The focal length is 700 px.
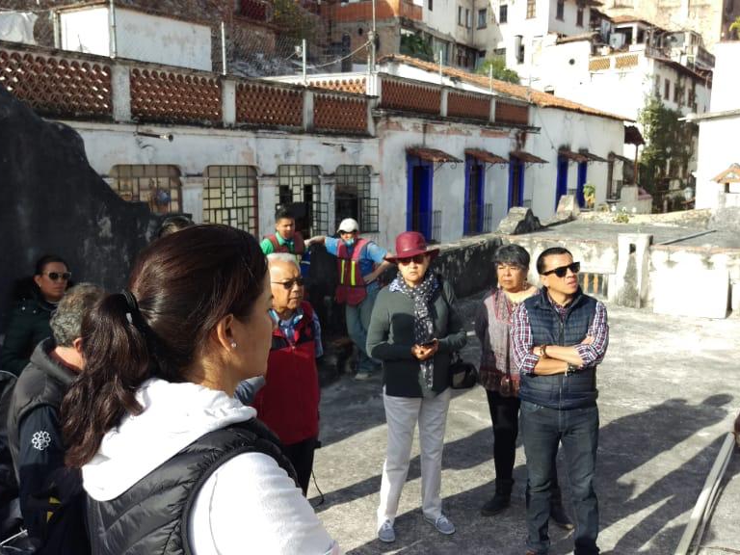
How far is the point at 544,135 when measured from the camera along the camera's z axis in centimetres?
2425

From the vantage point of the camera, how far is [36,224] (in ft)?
14.8

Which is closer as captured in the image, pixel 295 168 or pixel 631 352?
pixel 631 352

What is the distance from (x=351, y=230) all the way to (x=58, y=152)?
3228 millimetres

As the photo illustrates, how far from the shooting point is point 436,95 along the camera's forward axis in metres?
18.2

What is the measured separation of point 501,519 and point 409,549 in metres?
0.69

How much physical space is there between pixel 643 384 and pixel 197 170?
25.4 feet

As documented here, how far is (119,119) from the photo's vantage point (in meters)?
10.1

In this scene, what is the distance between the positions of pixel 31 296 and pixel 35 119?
118 centimetres

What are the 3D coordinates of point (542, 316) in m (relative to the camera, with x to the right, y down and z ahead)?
(0.92, 0.21, 3.71)

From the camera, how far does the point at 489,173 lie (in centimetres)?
2190

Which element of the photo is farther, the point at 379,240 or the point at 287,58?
the point at 287,58

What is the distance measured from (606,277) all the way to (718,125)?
9873mm

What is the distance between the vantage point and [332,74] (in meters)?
16.2

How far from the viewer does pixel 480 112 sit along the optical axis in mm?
20476

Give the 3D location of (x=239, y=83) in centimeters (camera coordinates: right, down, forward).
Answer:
(-227, -337, 1212)

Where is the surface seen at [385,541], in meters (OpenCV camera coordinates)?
(0.09, 1.53, 4.04)

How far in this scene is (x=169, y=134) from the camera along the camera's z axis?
10.9 m

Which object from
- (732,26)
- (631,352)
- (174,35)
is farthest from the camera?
(732,26)

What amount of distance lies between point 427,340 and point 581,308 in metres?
0.89

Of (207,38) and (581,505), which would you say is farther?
(207,38)

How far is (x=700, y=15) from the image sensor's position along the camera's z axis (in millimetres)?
43194

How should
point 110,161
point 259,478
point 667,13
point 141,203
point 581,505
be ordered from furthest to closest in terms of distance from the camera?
point 667,13 → point 110,161 → point 141,203 → point 581,505 → point 259,478
